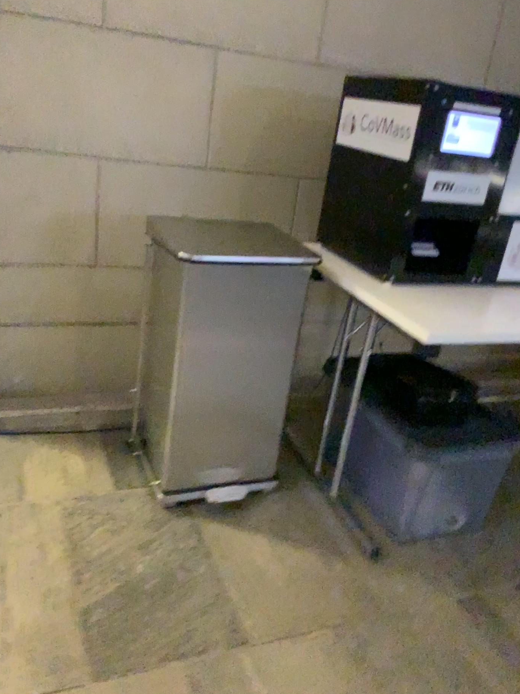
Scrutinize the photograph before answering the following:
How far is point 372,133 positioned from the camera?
5.33 ft

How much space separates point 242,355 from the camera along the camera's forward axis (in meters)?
1.62

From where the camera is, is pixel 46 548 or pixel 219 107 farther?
pixel 219 107

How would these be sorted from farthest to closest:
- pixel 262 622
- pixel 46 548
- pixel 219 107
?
1. pixel 219 107
2. pixel 46 548
3. pixel 262 622

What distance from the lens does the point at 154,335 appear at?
6.45ft

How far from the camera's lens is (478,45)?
234cm

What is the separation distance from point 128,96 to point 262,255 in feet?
2.71

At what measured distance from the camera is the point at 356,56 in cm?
219

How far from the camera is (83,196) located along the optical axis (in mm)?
2051

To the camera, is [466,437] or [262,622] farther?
[466,437]

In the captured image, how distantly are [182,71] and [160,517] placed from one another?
1438mm

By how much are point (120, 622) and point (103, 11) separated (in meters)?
1.73

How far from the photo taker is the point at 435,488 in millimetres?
1708

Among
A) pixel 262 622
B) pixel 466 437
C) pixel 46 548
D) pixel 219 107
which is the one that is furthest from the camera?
pixel 219 107

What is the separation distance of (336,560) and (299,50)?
1.69 meters

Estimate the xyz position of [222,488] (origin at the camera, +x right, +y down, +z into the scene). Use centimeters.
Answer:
(-11, 43, 183)

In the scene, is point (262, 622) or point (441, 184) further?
point (441, 184)

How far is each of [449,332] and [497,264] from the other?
16.6 inches

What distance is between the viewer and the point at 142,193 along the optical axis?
2.12 meters

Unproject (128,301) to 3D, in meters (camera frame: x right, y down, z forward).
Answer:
(-0.50, -0.17, 2.27)

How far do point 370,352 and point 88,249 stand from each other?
106cm

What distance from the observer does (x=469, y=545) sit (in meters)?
1.82

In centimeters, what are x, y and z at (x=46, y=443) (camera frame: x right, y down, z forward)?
(-70, 32, 198)
